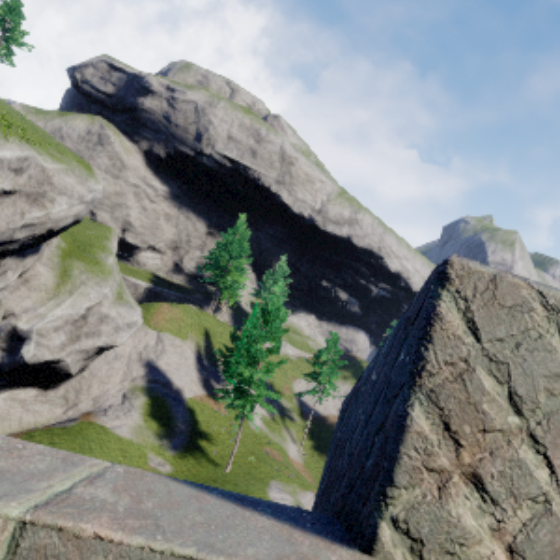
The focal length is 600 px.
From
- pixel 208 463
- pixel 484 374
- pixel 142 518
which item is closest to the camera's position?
pixel 142 518

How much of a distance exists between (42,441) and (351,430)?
149ft

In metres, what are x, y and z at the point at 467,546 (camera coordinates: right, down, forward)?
(0.58, 0.83, 1.70)

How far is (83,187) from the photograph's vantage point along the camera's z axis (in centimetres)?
4378

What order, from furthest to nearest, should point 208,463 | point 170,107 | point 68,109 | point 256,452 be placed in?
1. point 68,109
2. point 170,107
3. point 256,452
4. point 208,463

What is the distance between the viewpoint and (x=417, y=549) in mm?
1695

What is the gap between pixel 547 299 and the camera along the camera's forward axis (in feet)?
6.10

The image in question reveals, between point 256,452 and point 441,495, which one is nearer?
point 441,495

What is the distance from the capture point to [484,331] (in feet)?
6.00

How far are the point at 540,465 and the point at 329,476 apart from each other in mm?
1120

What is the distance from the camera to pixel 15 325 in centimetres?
4442

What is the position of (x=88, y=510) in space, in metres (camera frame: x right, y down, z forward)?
(-0.46, 0.58, 1.50)

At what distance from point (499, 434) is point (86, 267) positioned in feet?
169

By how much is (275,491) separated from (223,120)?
149 feet

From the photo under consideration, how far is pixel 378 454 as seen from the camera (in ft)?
6.23

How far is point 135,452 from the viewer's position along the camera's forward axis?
47097 millimetres

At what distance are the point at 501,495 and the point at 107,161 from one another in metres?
75.4

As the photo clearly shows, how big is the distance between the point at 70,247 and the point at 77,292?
7.10 meters

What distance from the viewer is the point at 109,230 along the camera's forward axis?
6379cm

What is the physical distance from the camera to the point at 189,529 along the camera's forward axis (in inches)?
60.6

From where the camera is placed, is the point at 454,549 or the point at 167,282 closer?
the point at 454,549

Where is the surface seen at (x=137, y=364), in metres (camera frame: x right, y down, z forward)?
(-12.74, 8.17, 56.68)

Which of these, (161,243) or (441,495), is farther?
(161,243)
